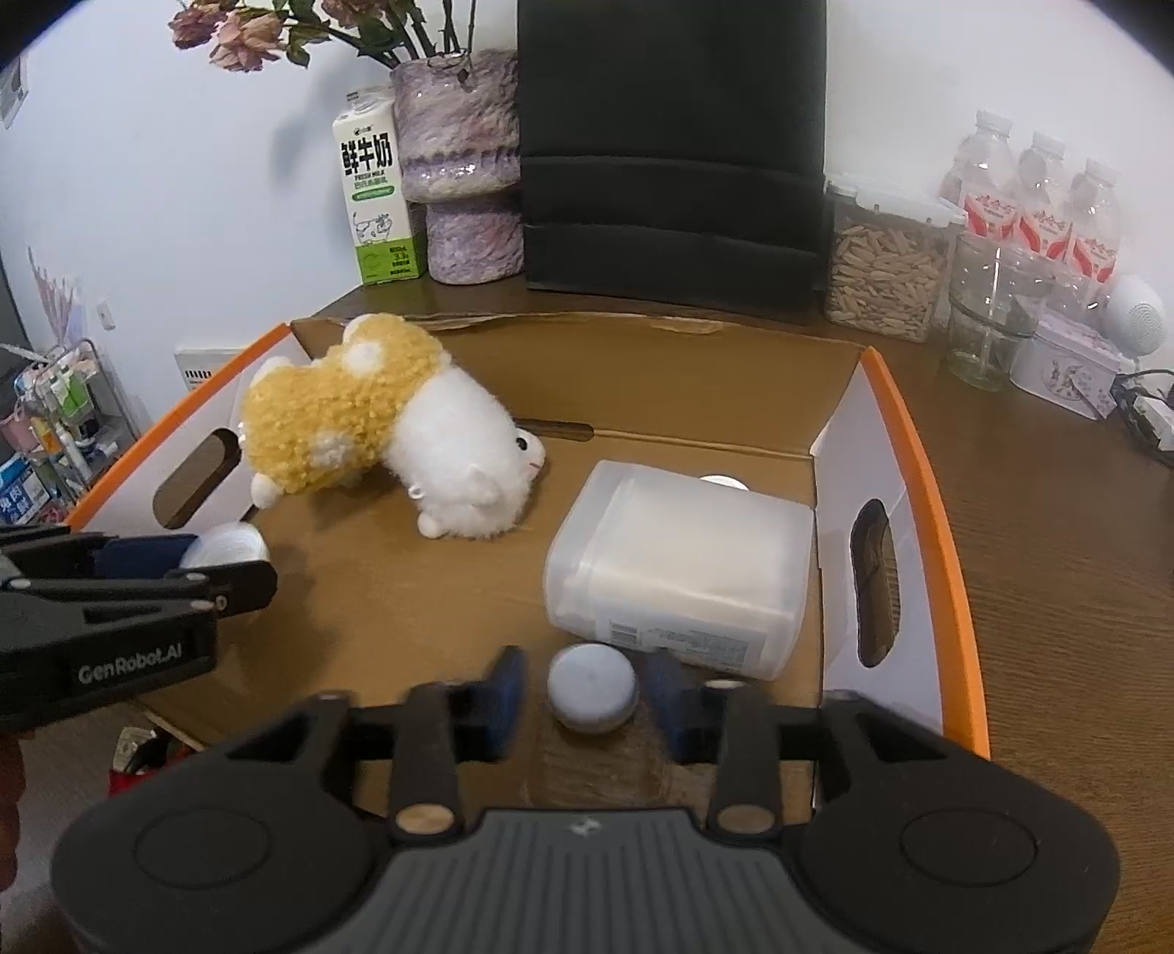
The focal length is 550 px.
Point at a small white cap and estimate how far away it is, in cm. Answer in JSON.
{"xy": [593, 677], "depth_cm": 17.2}
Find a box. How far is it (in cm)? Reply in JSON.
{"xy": [376, 610], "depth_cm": 21.5}
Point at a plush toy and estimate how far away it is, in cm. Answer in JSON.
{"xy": [389, 398], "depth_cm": 21.8}
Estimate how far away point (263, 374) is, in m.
0.20
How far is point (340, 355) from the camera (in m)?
0.22
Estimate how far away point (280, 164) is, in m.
0.56
